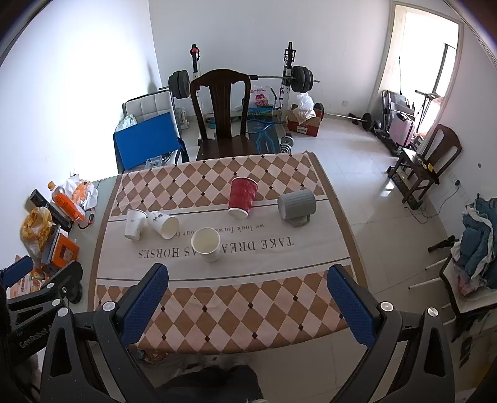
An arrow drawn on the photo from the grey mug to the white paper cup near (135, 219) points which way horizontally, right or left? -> Left
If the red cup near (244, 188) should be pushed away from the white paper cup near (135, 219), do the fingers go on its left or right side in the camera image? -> Left
